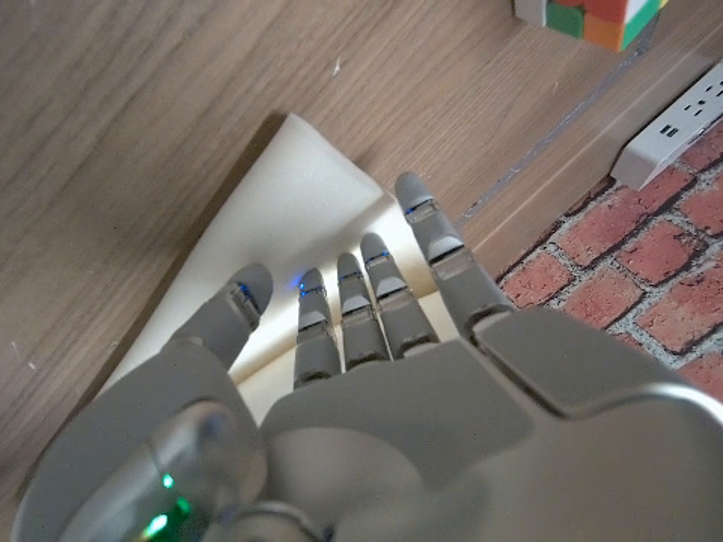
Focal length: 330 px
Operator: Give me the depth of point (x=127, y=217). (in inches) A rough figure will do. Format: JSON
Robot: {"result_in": 5}
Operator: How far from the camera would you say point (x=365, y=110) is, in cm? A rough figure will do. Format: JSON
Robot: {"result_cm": 18}
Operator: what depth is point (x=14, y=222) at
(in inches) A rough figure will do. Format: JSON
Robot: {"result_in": 4}
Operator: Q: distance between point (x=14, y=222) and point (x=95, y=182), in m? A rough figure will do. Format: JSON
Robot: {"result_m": 0.03}
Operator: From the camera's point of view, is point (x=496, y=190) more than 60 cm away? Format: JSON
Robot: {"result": false}
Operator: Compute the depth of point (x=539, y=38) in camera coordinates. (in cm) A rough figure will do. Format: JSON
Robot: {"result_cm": 23}
